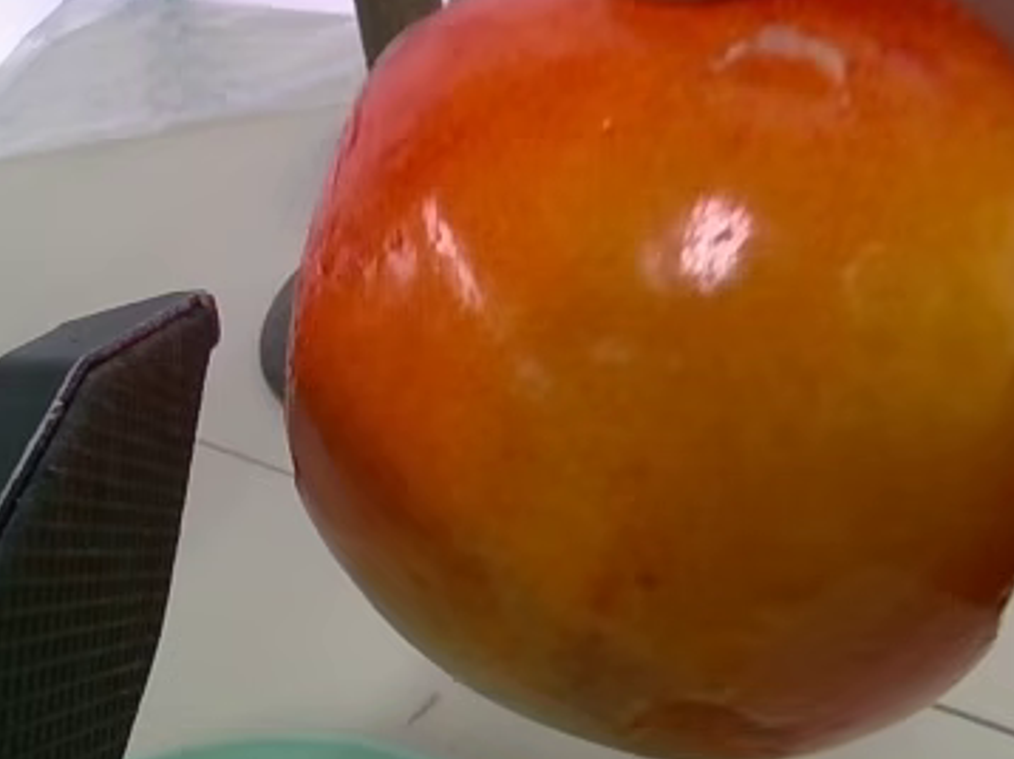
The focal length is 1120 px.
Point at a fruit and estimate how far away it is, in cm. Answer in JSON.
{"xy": [681, 361], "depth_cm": 7.5}
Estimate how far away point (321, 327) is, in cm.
9.2
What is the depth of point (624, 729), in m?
0.09
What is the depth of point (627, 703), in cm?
8.9
